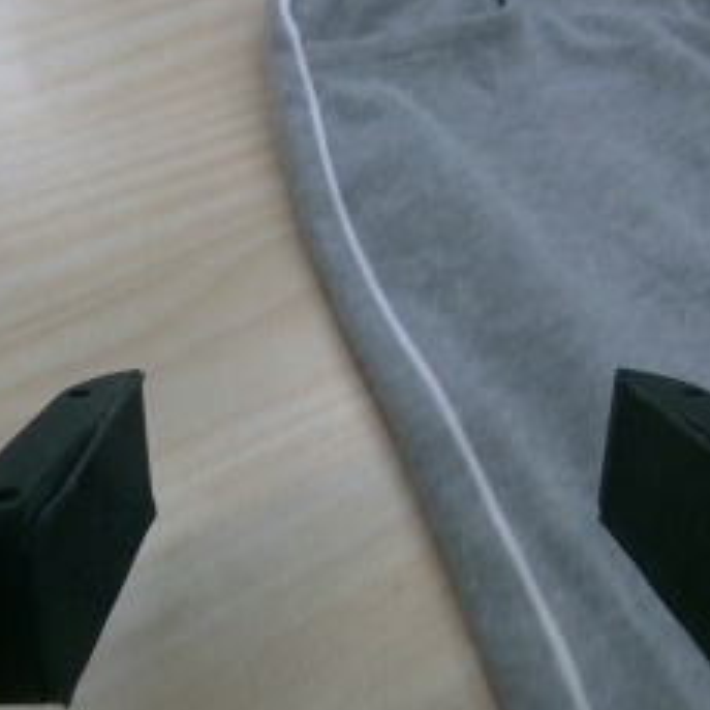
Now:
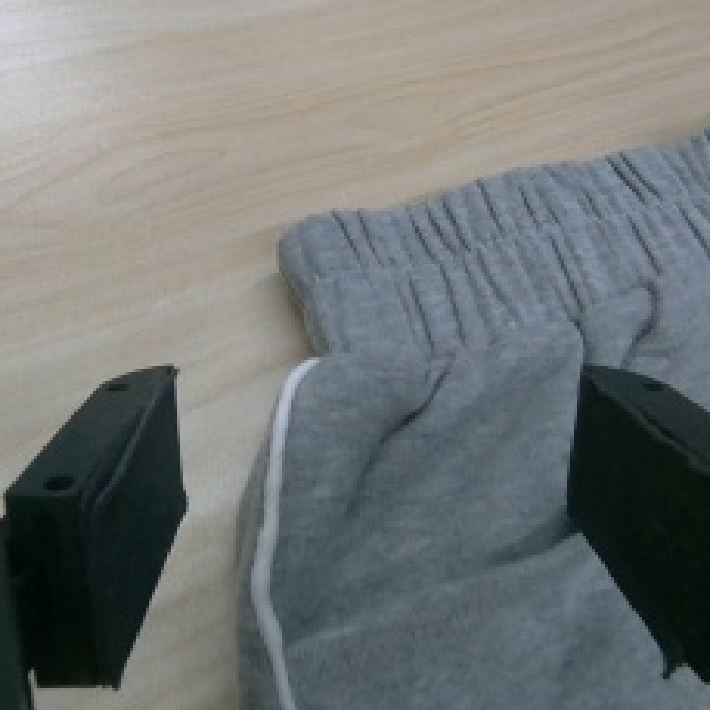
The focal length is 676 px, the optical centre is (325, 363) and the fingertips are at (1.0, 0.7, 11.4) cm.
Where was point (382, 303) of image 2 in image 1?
out of view
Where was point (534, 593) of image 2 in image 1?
[500, 39]
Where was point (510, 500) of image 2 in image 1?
[449, 4]
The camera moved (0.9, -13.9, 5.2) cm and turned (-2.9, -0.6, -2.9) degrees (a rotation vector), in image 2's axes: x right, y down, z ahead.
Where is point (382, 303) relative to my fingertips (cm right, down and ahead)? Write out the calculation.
Match in image 1: out of view, so can't triangulate
Estimated depth ≈ 16.7 cm
Right of the camera = (x − centre x) × depth ÷ focal length = (382 − 325) × 16.7 ÷ 676 = 1.4 cm
Down from the camera = (y − centre y) × depth ÷ focal length = (303 − 363) × 16.7 ÷ 676 = -1.5 cm
Offset = (right, down, depth) − fingertips = (1.4, -1.5, 16.7) − (1.0, 0.7, 11.4) = (0.4, -2.2, 5.3) cm
Between the fingers? no
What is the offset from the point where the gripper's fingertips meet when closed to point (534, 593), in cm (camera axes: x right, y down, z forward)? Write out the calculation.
Match in image 1: (500, 39)
Lens distortion: small
With the camera's turn undone = (500, 39) rotated by (2.9, 0.6, 2.9) degrees = (530, 5)
Parallax in y = 5 − 593 = -588 px
Pixels from centre = 5 − 363 = -358 px
Depth = (focal length × move down − pixels from centre × move ahead) ÷ parallax = (676 × (-13.9) − (-358) × 5.2) ÷ (-588) = (-9396.4 − (-1861.6)) ÷ (-588) = -7534.8 ÷ (-588) = 12.8 cm
Right of the camera = (x − centre x) × depth ÷ focal length = (534 − 325) × 12.8 ÷ 676 = 4.0 cm
Down from the camera = (y − centre y) × depth ÷ focal length = (593 − 363) × 12.8 ÷ 676 = 4.4 cm
Offset = (right, down, depth) − fingertips = (4.0, 4.4, 12.8) − (1.0, 0.7, 11.4) = (3.0, 3.7, 1.4) cm
Between the fingers? no
